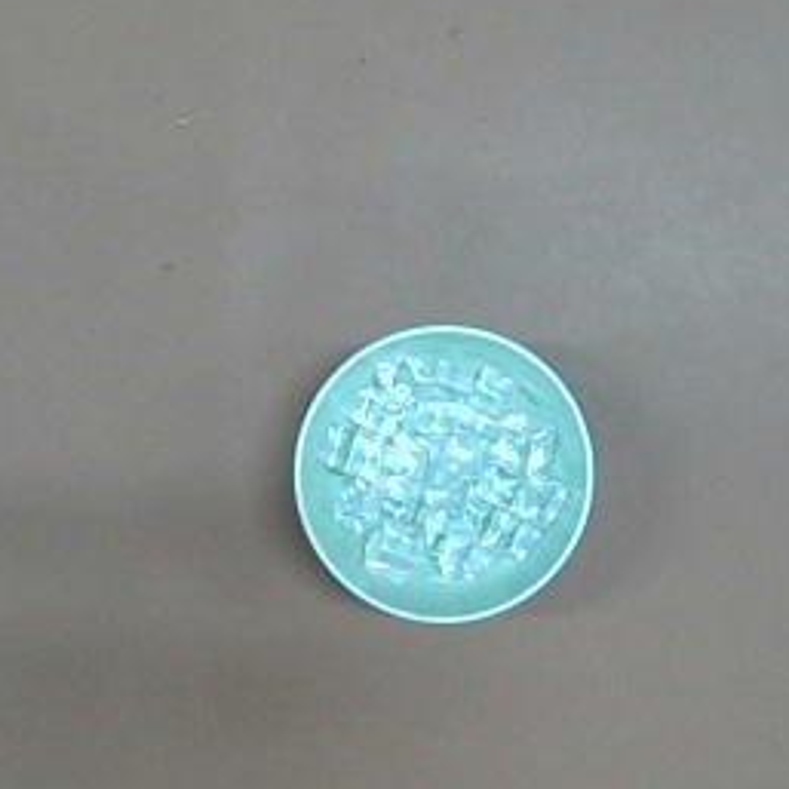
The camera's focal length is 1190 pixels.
Prompt: Width across the green bowl, please. Report lengths in millimetres. Roughly is fine.
Response: 137

Prompt: What's the camera's distance to the green bowl (millimetres)? Roughly is fine.
Response: 558

